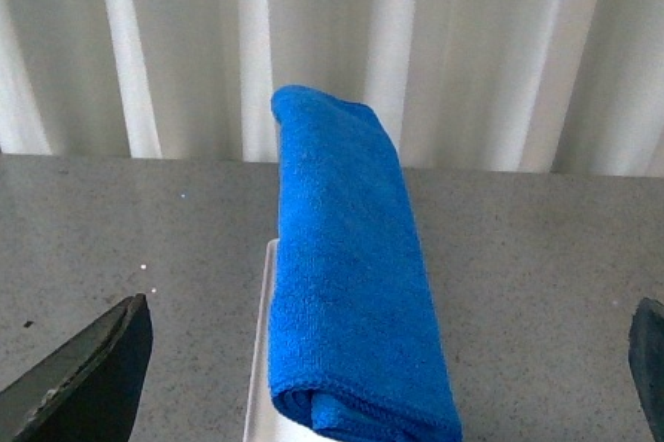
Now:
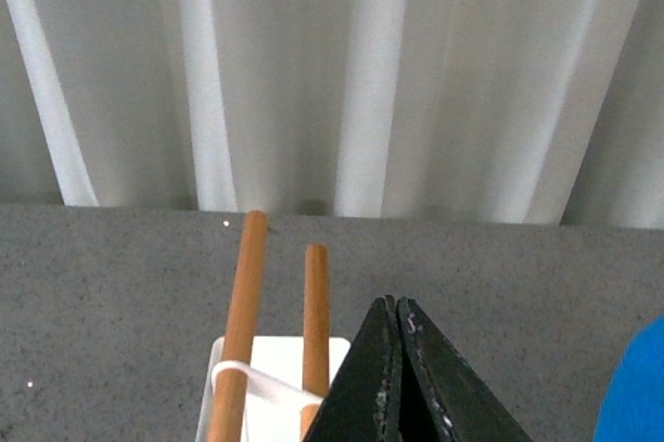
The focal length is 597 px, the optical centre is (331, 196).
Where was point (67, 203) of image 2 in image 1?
[135, 156]
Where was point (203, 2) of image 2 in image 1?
out of view
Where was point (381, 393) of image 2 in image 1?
on the gripper
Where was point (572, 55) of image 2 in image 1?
[551, 21]
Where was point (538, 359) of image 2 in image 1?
[528, 259]
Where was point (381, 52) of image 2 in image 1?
[398, 21]
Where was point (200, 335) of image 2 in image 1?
[255, 241]
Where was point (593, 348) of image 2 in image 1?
[573, 253]
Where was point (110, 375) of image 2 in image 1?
[187, 266]
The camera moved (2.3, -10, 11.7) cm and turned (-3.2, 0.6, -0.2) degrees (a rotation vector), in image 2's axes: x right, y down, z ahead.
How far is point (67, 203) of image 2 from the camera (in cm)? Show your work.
Same point in image 1: (135, 156)
Lens distortion: small
With the camera's turn undone = (135, 156) rotated by (3.2, -0.6, 0.2) degrees = (127, 121)
Disparity in y = 121 − 203 = -82 px
Pixels from centre = 121 − 196 = -75 px
Depth = (focal length × move down − pixels from centre × move ahead) ÷ disparity = (597 × (-10) − (-75) × 11.7) ÷ (-82) = (-5970 − (-877.5)) ÷ (-82) = -5092.5 ÷ (-82) = 62.1 cm
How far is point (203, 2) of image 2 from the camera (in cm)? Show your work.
Same point in image 1: out of view, so can't triangulate
Depth ≈ 48.1 cm
